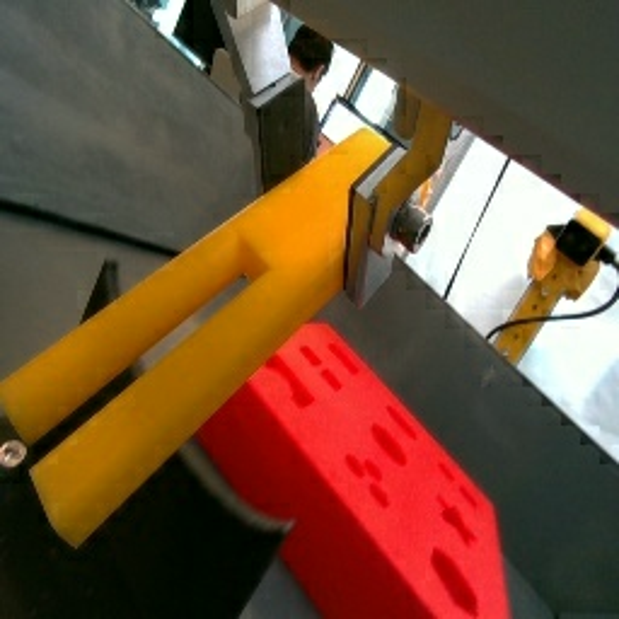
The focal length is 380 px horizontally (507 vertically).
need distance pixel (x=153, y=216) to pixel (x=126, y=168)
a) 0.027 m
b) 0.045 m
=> b
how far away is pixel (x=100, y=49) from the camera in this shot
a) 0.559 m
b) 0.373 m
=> b
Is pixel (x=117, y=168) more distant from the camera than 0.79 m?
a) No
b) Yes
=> a
